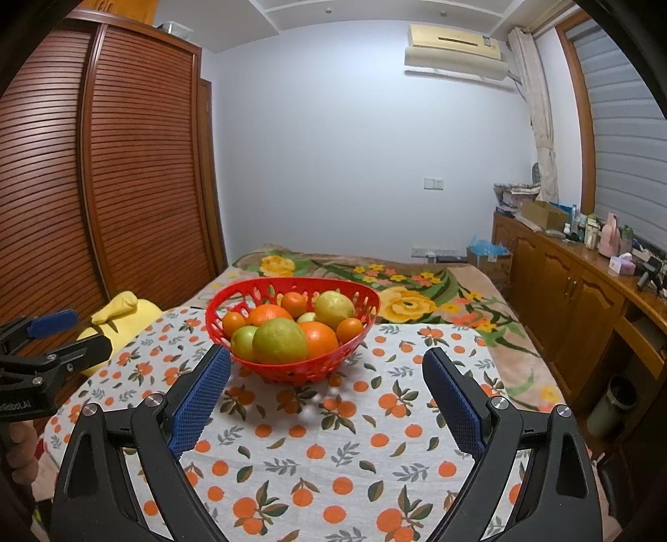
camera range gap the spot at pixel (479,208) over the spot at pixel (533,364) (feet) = 4
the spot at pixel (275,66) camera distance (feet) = 6
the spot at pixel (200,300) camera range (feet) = 3
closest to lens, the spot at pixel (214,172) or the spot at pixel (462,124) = spot at pixel (462,124)
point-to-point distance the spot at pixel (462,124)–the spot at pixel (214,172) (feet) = 8
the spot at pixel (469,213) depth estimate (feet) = 6
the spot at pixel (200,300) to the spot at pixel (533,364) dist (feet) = 4
